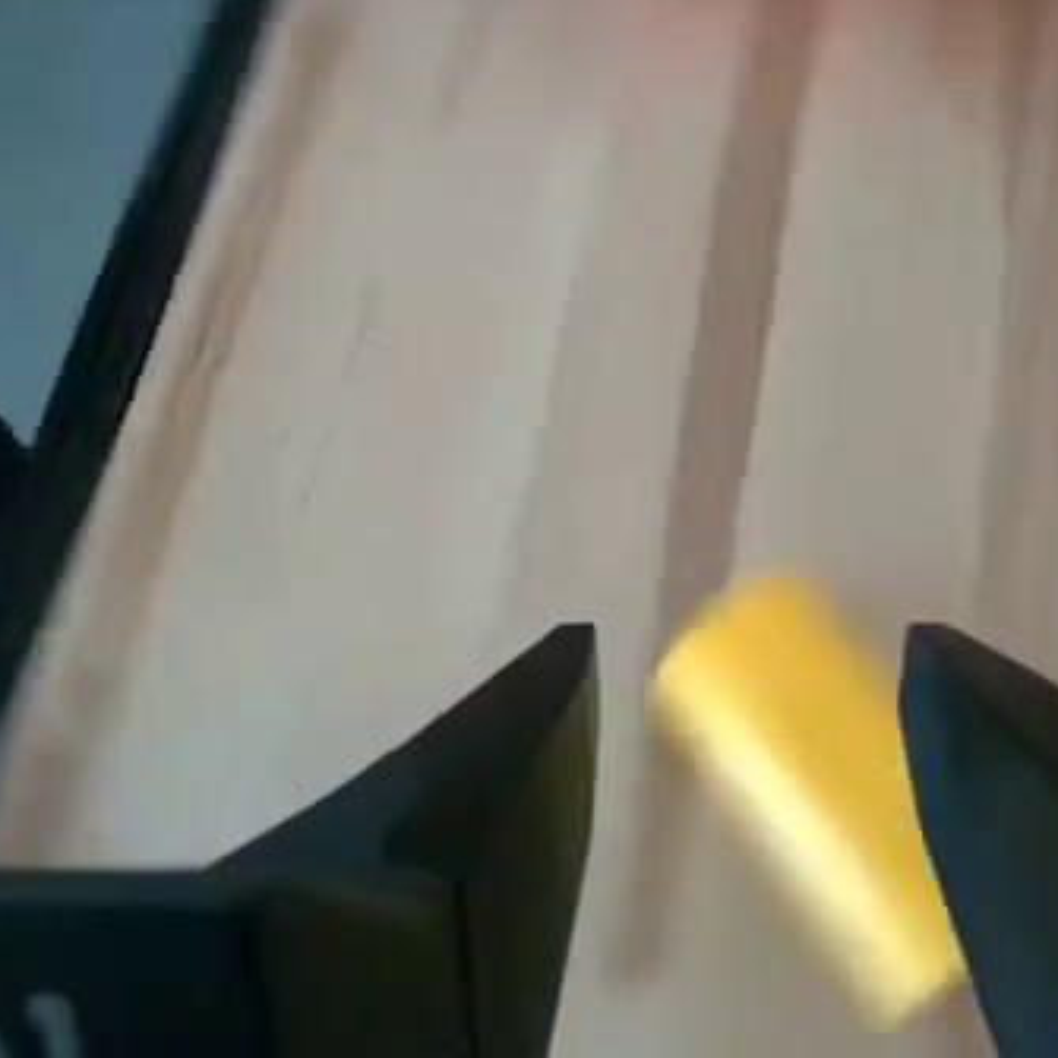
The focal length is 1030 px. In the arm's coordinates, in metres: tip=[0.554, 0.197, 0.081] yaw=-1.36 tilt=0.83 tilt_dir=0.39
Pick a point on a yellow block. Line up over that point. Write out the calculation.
Yellow block: pixel (810, 772)
Where the gripper would land: (790, 762)
Gap right in the image ≈ 0.003 m
Gap up in the image ≈ -0.002 m
Image right, in the arm's axes = (cos(yaw), sin(yaw)) = (cos(-1.36), sin(-1.36)) = (0.209, -0.978)
Image up, in the arm's axes = (-sin(yaw), cos(yaw)) = (0.978, 0.209)
Move = gap right × image right + gap up × image up = 0.003 × (0.209, -0.978) + (-0.002) × (0.978, 0.209) = (-0.001, -0.003) m
New position = tip + move = (0.554, 0.197) + (-0.001, -0.003) = (0.553, 0.194) m
Distance to move = √((-0.001)² + (-0.003)²) = 0.003 m
Lined up before moving (within 0.02 m)? 0.003 < 0.02, so yes
